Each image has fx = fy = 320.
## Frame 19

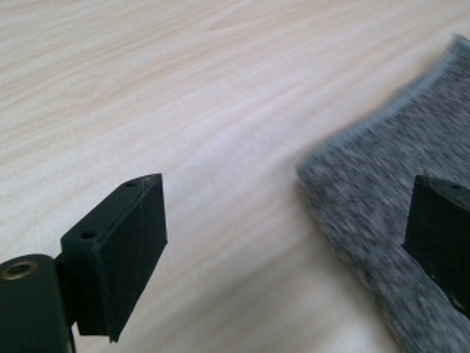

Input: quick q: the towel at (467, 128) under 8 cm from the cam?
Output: No
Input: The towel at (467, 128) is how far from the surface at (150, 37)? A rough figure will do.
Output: 18 cm
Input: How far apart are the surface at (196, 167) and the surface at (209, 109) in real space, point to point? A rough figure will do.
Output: 3 cm
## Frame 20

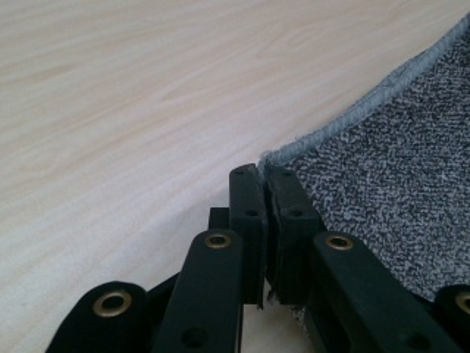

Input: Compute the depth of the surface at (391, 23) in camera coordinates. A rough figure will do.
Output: 25 cm
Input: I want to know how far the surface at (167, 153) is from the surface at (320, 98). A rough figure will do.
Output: 10 cm
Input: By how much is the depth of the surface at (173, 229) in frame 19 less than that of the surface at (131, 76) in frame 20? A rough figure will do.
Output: 6 cm
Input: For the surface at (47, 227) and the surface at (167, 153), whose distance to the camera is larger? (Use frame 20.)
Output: The surface at (167, 153)
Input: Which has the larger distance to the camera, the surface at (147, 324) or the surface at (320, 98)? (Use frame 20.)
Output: The surface at (320, 98)
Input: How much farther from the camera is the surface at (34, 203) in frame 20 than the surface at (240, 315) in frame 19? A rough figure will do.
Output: 3 cm
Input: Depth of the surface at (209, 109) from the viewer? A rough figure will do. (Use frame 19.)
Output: 16 cm
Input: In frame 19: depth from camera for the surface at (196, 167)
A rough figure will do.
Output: 15 cm
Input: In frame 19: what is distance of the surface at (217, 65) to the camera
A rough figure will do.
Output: 17 cm
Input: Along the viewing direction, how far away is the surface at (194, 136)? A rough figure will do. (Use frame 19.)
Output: 16 cm
